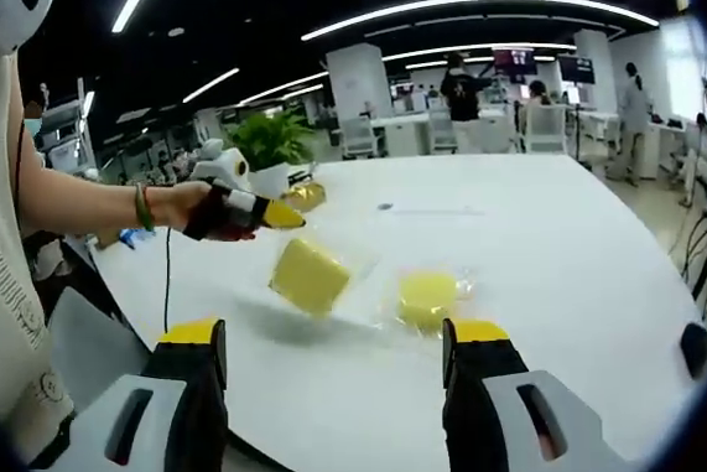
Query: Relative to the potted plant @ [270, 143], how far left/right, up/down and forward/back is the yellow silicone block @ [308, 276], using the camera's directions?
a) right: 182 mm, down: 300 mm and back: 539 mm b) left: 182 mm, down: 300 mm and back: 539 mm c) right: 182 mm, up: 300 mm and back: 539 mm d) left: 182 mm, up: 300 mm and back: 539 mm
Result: a
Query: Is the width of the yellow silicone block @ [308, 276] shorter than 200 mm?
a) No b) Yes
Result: b
